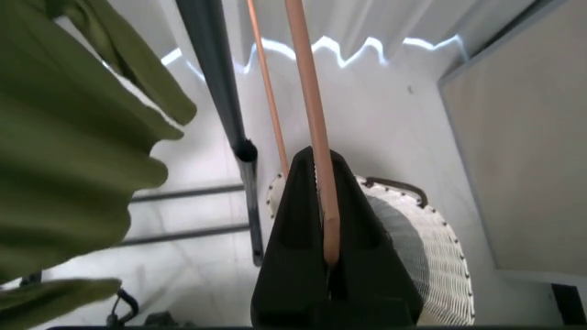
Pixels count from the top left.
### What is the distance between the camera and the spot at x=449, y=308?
711 mm.

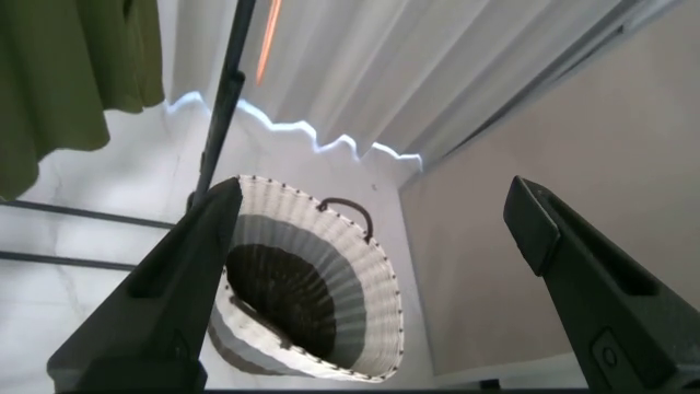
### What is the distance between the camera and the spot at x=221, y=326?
796 mm.

